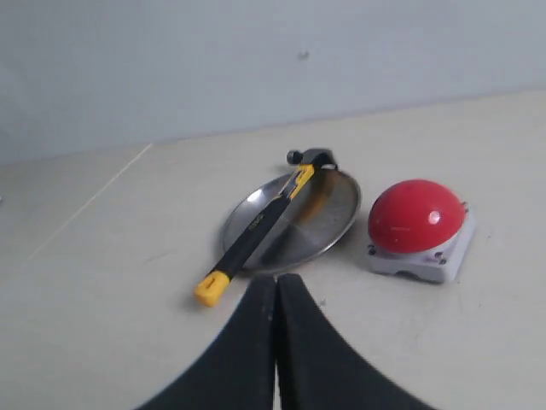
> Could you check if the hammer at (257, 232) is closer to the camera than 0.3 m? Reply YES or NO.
NO
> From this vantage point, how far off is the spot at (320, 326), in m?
About 0.088 m from the camera.
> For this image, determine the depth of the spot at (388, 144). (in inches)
I'd say 25.1 in.
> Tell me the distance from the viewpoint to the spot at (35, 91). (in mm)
That's 1161 mm.
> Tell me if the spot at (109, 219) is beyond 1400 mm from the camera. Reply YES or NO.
NO
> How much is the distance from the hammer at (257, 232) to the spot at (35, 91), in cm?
I'd say 94.8 cm.
